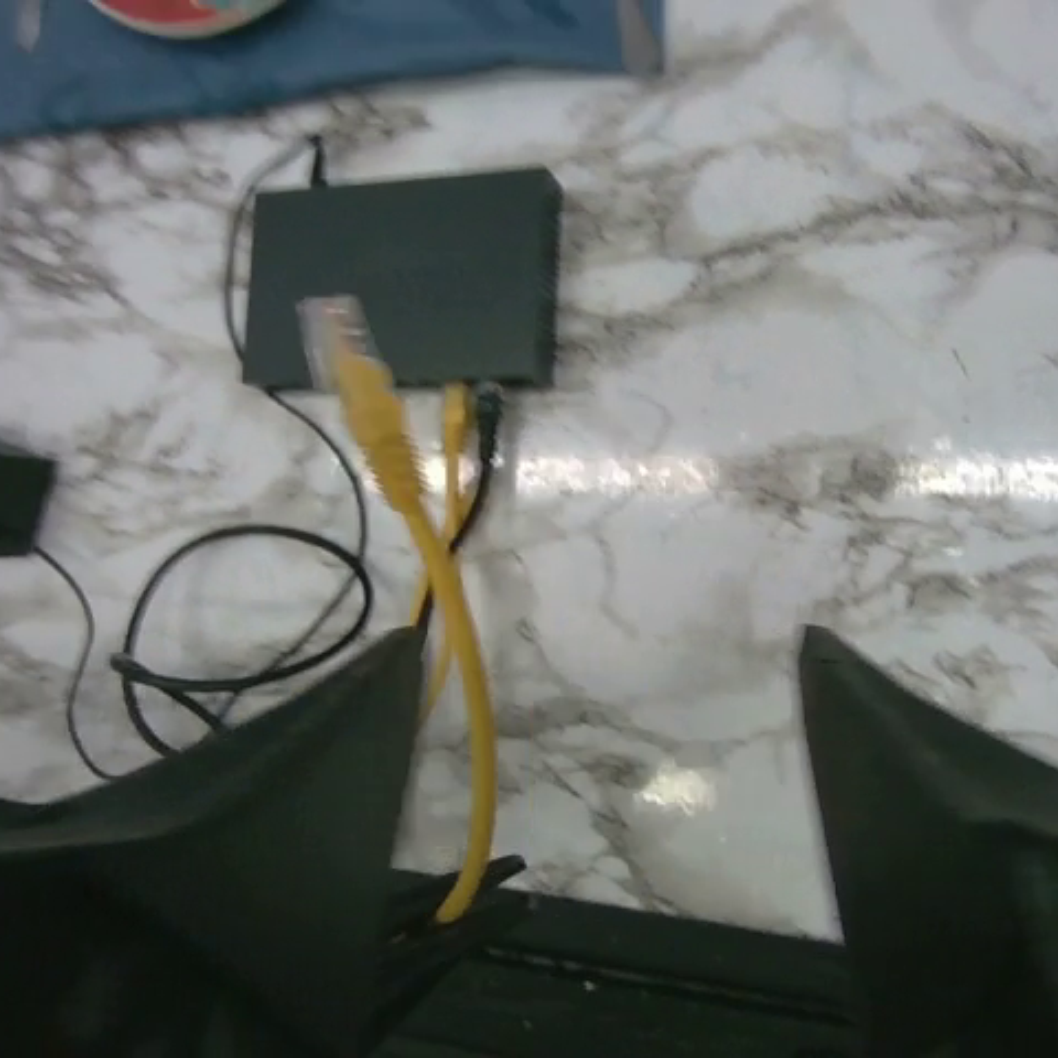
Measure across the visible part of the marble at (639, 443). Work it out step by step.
Actual span: about 38.6 cm
Endpoints: (639, 84), (639, 904)
Apparent span = 904 - 84 = 820 px
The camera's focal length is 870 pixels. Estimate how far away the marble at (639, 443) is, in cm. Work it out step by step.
Depth = focal length * actual span / apparent span = 870 * 38.6 / 820 = 41.0 cm
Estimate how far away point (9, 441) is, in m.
0.496
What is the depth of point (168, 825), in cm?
6.9
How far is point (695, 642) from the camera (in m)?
0.395
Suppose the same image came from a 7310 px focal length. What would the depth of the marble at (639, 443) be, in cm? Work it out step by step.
Depth = focal length * actual span / apparent span = 7310 * 38.6 / 820 = 344.1 cm
